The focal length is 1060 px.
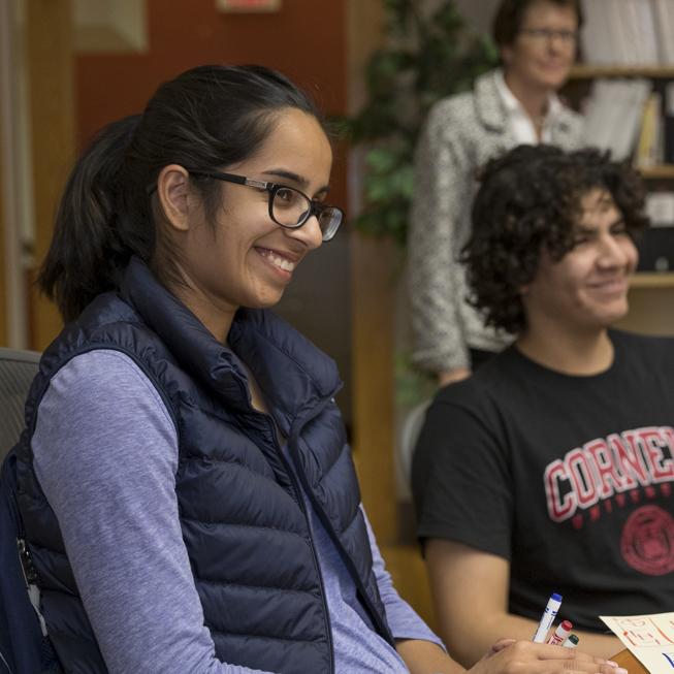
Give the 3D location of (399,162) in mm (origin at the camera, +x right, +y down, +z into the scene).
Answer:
(223, -618, 3760)

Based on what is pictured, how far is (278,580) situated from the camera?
1142 millimetres

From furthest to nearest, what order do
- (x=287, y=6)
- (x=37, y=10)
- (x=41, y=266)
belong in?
(x=287, y=6), (x=37, y=10), (x=41, y=266)

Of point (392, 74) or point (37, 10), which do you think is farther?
point (37, 10)

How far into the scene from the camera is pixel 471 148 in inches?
117

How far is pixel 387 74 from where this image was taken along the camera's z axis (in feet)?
12.5

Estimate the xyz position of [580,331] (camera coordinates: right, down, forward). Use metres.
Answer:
(0.41, -0.01, 1.79)

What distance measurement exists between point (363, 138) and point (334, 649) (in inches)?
113

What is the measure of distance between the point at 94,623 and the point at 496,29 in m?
2.44

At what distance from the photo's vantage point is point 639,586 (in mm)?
1599

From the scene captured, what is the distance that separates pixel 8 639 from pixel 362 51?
3324 mm

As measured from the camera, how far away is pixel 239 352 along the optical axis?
4.63ft

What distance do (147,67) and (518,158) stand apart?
561 cm

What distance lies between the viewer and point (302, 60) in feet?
22.6

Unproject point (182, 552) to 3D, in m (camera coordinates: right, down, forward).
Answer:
(-0.16, 0.22, 1.07)

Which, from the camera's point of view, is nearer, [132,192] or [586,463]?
[132,192]

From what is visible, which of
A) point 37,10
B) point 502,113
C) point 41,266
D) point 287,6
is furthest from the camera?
point 287,6

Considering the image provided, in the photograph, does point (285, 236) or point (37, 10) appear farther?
point (37, 10)

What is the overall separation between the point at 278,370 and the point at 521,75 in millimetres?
1951

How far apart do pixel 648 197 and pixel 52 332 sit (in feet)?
8.26

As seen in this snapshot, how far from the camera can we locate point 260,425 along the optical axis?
1.21 m

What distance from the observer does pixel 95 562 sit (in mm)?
1031

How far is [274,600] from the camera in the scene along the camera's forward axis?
3.71 feet
